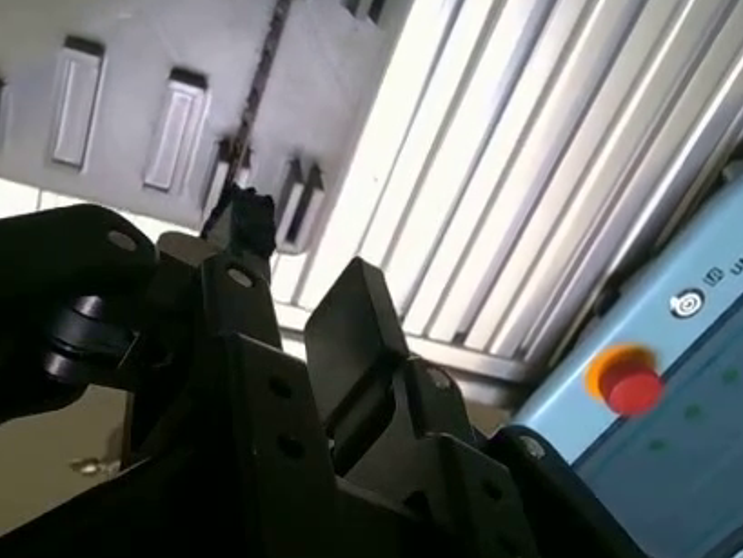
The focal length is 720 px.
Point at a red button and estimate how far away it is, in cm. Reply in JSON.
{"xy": [629, 384], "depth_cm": 36.0}
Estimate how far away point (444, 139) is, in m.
0.351
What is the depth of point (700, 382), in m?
0.392
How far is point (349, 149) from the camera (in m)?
0.347
